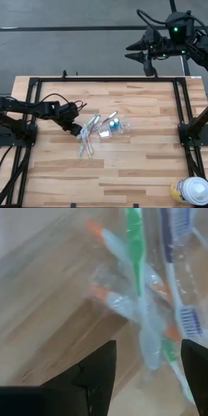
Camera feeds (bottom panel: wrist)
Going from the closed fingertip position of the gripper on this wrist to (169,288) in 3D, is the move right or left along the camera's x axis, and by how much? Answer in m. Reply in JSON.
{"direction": "right", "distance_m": 0.024}

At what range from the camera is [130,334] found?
15.5cm

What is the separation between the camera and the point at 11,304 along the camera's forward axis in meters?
0.12

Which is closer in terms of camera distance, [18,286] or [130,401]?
[18,286]

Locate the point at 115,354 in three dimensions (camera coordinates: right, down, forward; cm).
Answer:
(0.6, 2.1, 9.5)

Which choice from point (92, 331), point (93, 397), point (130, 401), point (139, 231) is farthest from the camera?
point (130, 401)

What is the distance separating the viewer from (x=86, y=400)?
0.192 ft

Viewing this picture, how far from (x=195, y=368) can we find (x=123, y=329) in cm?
7.6

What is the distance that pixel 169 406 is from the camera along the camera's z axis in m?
0.19

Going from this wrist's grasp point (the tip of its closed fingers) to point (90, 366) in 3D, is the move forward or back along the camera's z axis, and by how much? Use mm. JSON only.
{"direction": "back", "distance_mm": 33}

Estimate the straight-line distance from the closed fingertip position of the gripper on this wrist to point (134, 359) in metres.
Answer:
0.06

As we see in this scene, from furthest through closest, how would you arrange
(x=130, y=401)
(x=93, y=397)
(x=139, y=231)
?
(x=130, y=401), (x=139, y=231), (x=93, y=397)

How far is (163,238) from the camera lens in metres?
0.14

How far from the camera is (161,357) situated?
0.551 feet

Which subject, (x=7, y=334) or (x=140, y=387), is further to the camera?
(x=140, y=387)

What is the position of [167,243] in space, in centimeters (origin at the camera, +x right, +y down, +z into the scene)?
(4.8, -5.2, 13.7)

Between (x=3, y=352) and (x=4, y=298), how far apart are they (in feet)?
0.11

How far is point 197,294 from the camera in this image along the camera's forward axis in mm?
175

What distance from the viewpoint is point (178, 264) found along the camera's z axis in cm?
16.1

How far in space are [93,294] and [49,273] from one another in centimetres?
3.2

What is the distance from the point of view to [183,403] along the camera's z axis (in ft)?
0.63

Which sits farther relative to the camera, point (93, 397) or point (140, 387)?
point (140, 387)

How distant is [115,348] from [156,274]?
0.07 m

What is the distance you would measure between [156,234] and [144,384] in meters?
0.13

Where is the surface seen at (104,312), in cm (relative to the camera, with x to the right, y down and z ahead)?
(0.1, 0.0, 14.4)

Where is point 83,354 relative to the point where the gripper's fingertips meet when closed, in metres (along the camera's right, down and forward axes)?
(-0.042, 0.012, 0.038)

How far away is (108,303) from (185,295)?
7.9 cm
